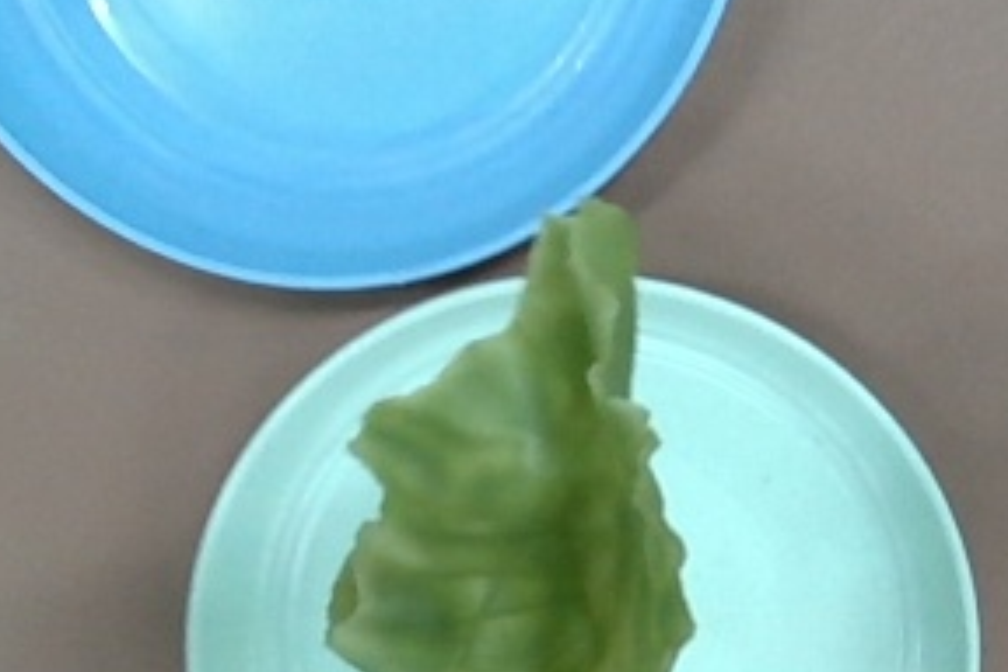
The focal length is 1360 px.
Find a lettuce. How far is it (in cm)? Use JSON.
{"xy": [505, 600], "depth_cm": 13.9}
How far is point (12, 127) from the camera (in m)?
0.314
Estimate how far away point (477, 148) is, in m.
0.325
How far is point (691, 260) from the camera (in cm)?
34.4
